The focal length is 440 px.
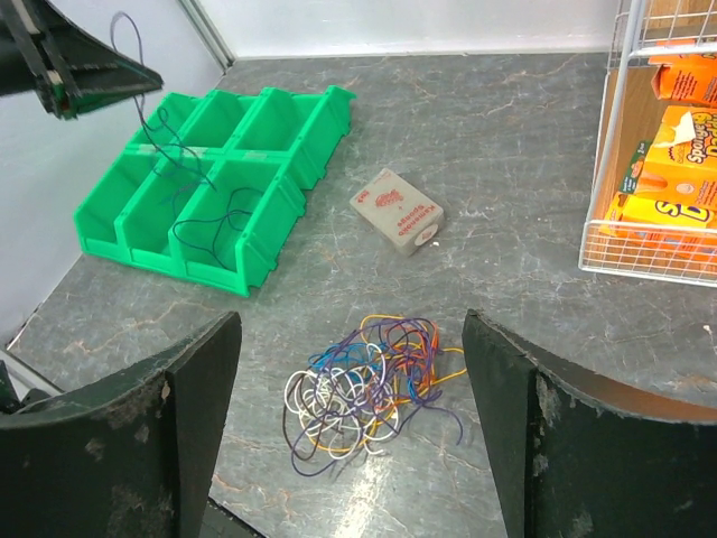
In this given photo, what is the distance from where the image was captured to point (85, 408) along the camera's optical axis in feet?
0.238

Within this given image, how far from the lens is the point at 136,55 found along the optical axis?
831mm

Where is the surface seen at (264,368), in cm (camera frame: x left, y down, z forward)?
(10.6, 11.4, 50.7)

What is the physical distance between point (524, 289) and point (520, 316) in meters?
0.031

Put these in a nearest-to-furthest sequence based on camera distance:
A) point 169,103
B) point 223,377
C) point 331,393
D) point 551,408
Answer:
point 551,408
point 223,377
point 331,393
point 169,103

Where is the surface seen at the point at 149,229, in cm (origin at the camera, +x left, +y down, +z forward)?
(31.2, -6.1, 65.7)

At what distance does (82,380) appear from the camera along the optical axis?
1.954 feet

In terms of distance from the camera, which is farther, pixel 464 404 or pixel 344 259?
pixel 344 259

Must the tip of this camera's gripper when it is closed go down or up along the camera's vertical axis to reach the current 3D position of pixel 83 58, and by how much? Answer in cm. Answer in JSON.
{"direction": "up", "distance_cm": 20.3}

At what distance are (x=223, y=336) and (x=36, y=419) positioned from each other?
66mm

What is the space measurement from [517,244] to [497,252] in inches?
0.87

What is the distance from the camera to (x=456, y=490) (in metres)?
0.376

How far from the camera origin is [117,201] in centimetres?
72.7

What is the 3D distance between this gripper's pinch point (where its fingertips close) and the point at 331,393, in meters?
0.328

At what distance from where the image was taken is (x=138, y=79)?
40.9cm

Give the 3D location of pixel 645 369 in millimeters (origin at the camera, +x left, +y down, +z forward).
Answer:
(-250, 86, 375)

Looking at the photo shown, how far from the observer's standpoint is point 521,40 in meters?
0.651

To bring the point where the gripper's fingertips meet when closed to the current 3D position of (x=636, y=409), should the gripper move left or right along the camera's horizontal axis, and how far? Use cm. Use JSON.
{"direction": "right", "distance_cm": 4.7}

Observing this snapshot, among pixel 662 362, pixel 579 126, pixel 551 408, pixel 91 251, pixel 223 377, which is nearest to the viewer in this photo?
pixel 551 408

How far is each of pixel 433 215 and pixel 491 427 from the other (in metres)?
0.401

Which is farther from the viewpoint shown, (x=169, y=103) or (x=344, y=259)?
(x=169, y=103)

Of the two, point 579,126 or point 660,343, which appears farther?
point 579,126

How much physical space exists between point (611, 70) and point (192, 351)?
2.123 ft

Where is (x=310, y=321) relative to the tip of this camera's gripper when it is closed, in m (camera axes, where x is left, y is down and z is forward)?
(0.052, 0.042, 0.370)

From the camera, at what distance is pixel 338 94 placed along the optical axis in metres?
0.636

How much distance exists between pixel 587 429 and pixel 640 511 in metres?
0.013

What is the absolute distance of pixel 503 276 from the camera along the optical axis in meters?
0.465
